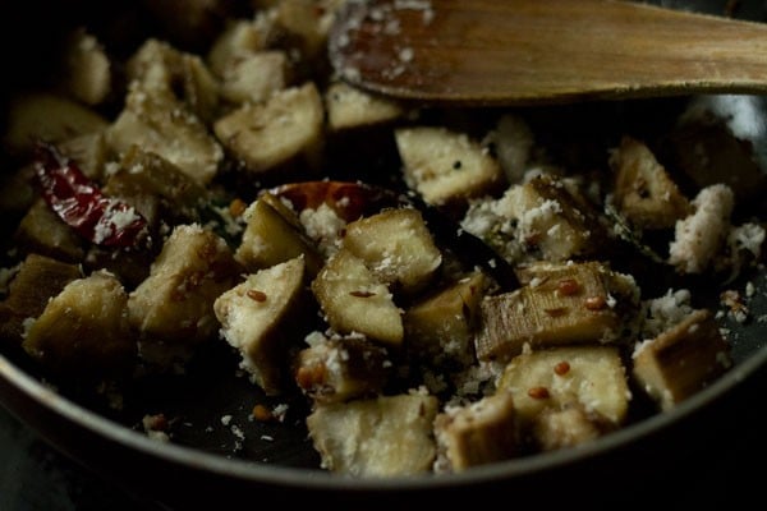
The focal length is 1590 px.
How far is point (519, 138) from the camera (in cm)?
35.0
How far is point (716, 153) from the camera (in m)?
0.336
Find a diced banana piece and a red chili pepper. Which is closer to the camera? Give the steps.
Diced banana piece: at (557, 311), depth ≈ 30.1 cm
Red chili pepper: at (86, 202), depth ≈ 33.4 cm
Comparison: 30.1 < 33.4
Answer: diced banana piece
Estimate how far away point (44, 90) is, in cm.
36.9
